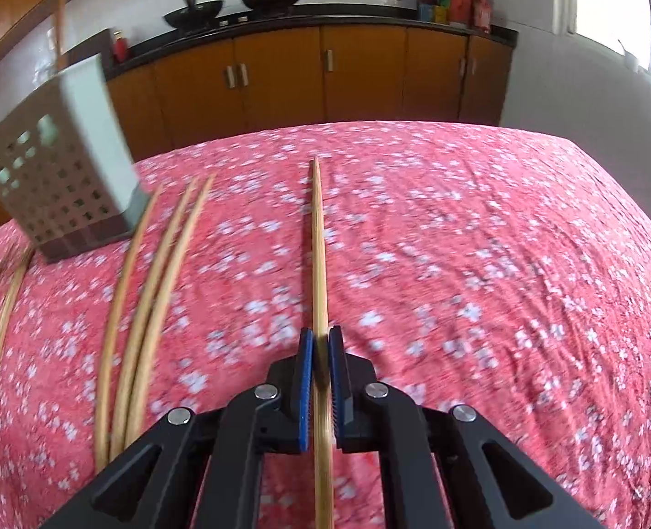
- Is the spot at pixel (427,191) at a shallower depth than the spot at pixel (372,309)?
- No
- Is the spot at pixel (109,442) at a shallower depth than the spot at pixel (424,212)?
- Yes
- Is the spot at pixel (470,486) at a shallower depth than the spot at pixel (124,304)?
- Yes
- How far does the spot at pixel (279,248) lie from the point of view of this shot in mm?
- 174 mm
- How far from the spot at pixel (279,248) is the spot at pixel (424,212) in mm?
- 106 mm
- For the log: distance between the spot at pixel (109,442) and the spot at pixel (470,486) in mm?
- 154 mm
